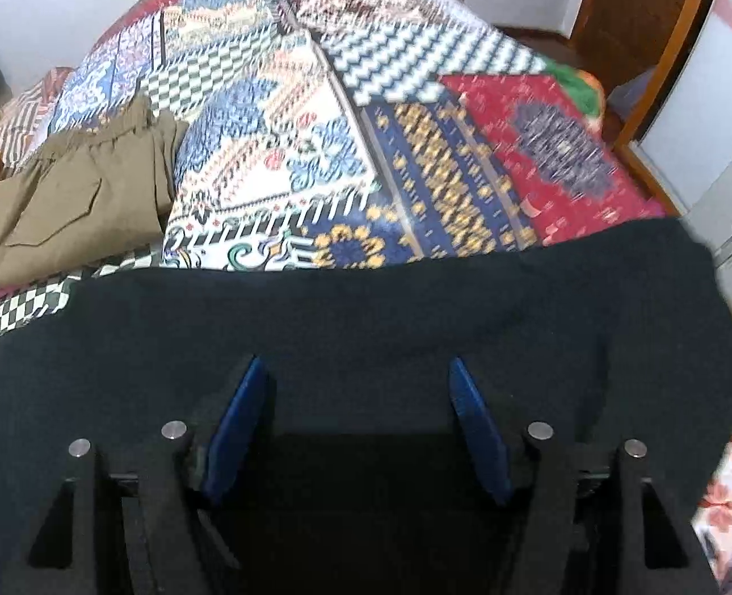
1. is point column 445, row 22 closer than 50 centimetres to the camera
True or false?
True
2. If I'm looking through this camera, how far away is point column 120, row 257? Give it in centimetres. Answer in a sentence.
In camera coordinates, point column 120, row 257 has a depth of 21.5 centimetres.
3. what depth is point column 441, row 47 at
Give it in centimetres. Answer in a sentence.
Point column 441, row 47 has a depth from the camera of 29.5 centimetres.
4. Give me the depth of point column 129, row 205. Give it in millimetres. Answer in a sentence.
The camera is separated from point column 129, row 205 by 206 millimetres.
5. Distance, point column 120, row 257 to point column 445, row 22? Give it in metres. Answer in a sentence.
As the crow flies, point column 120, row 257 to point column 445, row 22 is 0.444 metres.
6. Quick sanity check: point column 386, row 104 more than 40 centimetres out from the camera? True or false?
False
